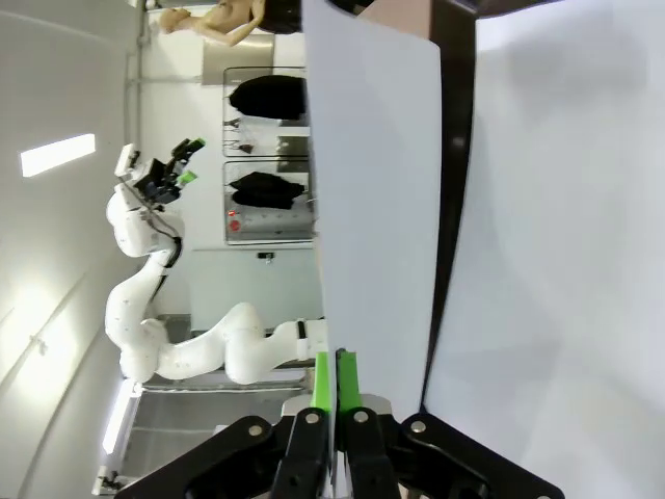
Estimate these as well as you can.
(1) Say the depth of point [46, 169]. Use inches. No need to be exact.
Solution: The depth is 82 in.
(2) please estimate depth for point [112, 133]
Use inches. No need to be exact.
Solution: Looks like 127 in.
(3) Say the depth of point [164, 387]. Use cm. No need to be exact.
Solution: 390 cm from the camera.
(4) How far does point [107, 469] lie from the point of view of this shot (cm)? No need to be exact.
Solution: It's 67 cm away.
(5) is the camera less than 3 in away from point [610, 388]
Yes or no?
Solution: no
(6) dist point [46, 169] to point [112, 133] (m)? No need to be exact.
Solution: Close to 1.32 m.
